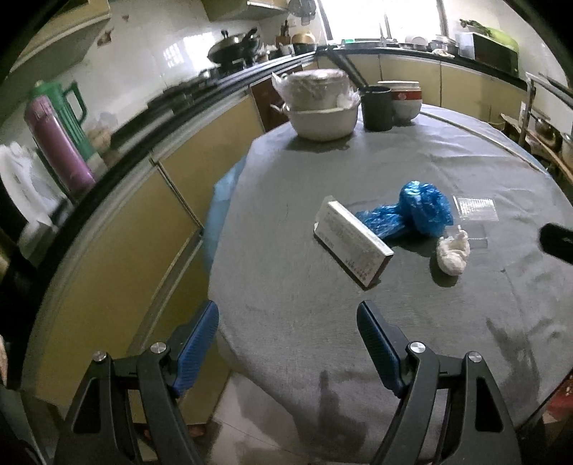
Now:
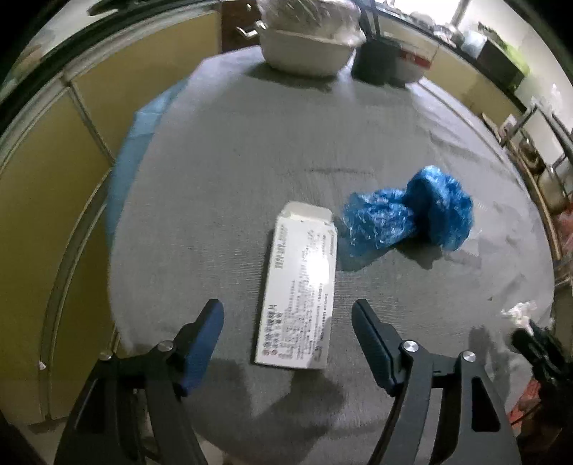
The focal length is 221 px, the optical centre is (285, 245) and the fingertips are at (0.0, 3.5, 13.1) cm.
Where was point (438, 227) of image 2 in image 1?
[419, 220]
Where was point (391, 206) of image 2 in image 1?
[384, 216]
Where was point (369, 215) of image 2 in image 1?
[365, 224]
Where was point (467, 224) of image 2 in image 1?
[442, 211]
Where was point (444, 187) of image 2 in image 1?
[417, 191]
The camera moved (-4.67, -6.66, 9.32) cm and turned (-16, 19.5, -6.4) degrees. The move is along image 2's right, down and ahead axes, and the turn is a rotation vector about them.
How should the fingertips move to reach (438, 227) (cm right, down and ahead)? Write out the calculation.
In image 1: (419, 220)
Lens distortion: large, but it mostly cancels out here
With the camera's turn undone = (419, 220) rotated by (16, -19.5, 6.4) degrees = (340, 172)
Parallax in x = 340 − 438 = -98 px
Pixels from centre = 340 − 285 = 55 px
Depth = (focal length × move right − pixels from centre × move ahead) ÷ parallax = (221 × (-4.67) − 55 × 9.32) ÷ (-98) = (-1032.07 − 512.6) ÷ (-98) = -1544.67 ÷ (-98) = 15.8 cm
Right of the camera ≈ 13.4 cm
Down from the camera ≈ -1.6 cm
From the fingertips = (right, down, depth) − fingertips = (13.4, -1.6, 15.8) − (0.0, 3.5, 13.1) = (13.4, -5.1, 2.7) cm
Between the fingers? no
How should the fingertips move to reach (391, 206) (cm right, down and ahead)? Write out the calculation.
In image 1: (384, 216)
Lens distortion: small
With the camera's turn undone = (384, 216) rotated by (16, -19.5, 6.4) degrees = (312, 162)
Parallax in x = 312 − 391 = -79 px
Pixels from centre = 312 − 285 = 27 px
Depth = (focal length × move right − pixels from centre × move ahead) ÷ parallax = (221 × (-4.67) − 27 × 9.32) ÷ (-79) = (-1032.07 − 251.64) ÷ (-79) = -1283.71 ÷ (-79) = 16.2 cm
Right of the camera ≈ 8.6 cm
Down from the camera ≈ -3.2 cm
From the fingertips = (right, down, depth) − fingertips = (8.6, -3.2, 16.2) − (0.0, 3.5, 13.1) = (8.6, -6.7, 3.1) cm
Between the fingers? no
